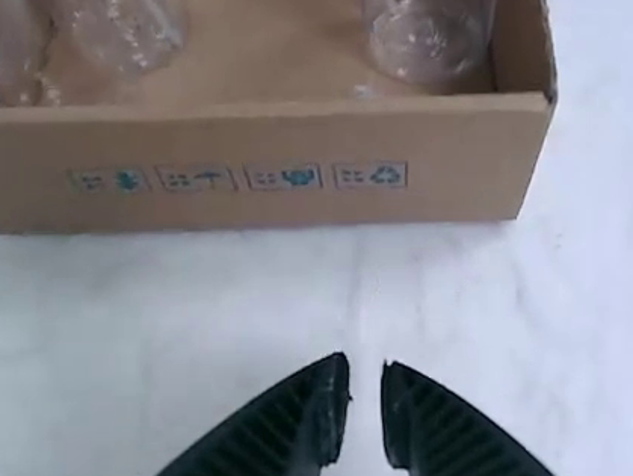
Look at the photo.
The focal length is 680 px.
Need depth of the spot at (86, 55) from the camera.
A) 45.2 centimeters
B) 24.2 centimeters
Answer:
B) 24.2 centimeters
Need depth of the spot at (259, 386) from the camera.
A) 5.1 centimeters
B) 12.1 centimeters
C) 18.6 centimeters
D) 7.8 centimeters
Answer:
C) 18.6 centimeters
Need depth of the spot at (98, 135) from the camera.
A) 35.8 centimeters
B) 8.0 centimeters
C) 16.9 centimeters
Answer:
C) 16.9 centimeters
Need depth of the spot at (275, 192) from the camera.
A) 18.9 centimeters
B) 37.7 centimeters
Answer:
A) 18.9 centimeters
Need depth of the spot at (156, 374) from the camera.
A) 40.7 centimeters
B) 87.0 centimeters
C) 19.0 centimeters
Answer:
C) 19.0 centimeters
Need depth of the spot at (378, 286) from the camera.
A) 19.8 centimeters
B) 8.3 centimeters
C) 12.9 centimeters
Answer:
A) 19.8 centimeters
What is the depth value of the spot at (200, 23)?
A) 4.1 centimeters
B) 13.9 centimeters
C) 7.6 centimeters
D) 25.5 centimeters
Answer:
D) 25.5 centimeters
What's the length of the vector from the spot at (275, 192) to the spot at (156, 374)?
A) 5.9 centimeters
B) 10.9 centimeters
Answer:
A) 5.9 centimeters
